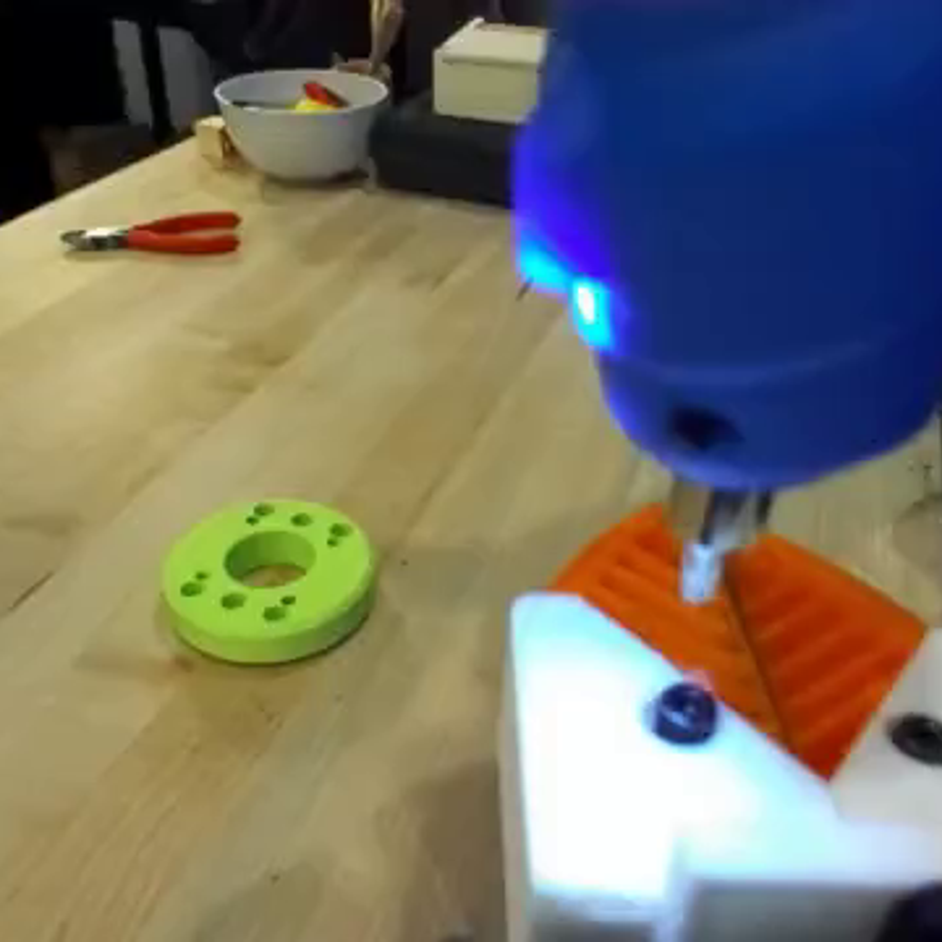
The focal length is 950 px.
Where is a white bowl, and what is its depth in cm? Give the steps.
Pixel: (299, 119)
Edge pixels: (226, 125), (370, 125)
Size in the image = 370 - 226 = 144 px
Physical size ~ 12.1 cm
Depth = focal length * physical size / size in the image = 950 * 12.1 / 144 = 79.8 cm
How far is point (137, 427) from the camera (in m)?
0.520
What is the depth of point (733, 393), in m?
0.081
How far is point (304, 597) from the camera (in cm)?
38.4
